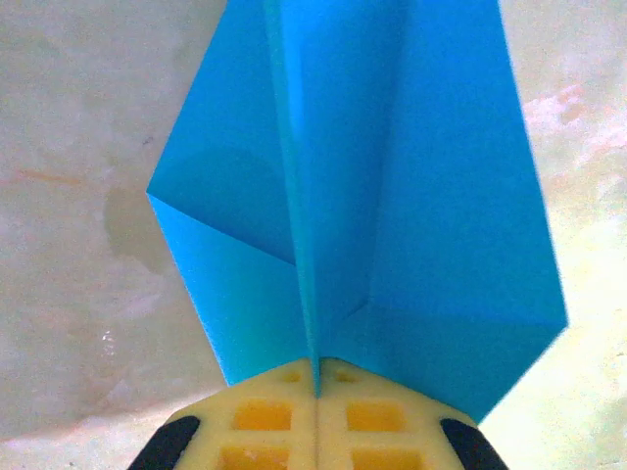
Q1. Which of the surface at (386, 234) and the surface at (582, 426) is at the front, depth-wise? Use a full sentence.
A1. Looking at the surface at (386, 234) and the surface at (582, 426), the camera sits closer to the surface at (386, 234).

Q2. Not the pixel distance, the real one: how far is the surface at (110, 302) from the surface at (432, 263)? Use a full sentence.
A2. The actual distance between the surface at (110, 302) and the surface at (432, 263) is close to 7.1 centimetres.

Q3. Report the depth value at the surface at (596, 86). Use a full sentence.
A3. The distance between the lens and the surface at (596, 86) is 10.4 centimetres.

